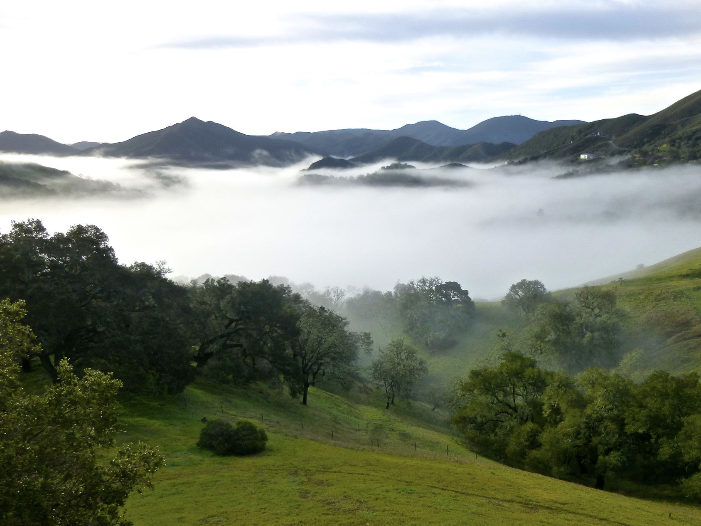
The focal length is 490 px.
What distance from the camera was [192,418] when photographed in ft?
123

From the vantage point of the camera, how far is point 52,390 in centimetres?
1244

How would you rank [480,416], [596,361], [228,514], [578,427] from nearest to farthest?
[228,514], [578,427], [480,416], [596,361]

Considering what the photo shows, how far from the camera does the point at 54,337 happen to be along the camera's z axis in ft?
105

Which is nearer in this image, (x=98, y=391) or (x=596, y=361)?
(x=98, y=391)

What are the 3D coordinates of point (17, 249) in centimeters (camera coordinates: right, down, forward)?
(-2141, -85, 3251)

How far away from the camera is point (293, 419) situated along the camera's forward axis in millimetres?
44432

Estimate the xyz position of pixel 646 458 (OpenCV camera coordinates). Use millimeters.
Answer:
(23764, 15638, 37695)

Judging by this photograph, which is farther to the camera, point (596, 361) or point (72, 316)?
point (596, 361)

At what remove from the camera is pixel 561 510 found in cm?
2354

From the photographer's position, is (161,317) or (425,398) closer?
(161,317)

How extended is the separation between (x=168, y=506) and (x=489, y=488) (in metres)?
16.2

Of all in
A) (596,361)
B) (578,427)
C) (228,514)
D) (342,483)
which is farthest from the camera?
(596,361)

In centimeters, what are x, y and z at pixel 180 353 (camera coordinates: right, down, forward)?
(-1335, 714, 3900)

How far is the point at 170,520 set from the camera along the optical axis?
65.4 feet

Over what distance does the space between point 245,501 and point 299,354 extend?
31865 millimetres

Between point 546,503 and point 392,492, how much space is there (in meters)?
8.11

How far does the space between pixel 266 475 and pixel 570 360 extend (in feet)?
200

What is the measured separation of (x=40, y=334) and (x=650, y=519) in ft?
118

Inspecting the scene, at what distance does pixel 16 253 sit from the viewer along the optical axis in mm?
31995

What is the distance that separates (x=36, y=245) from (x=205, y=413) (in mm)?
17115

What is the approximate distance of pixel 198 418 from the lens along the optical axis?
124 feet

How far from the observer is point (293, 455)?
3096cm
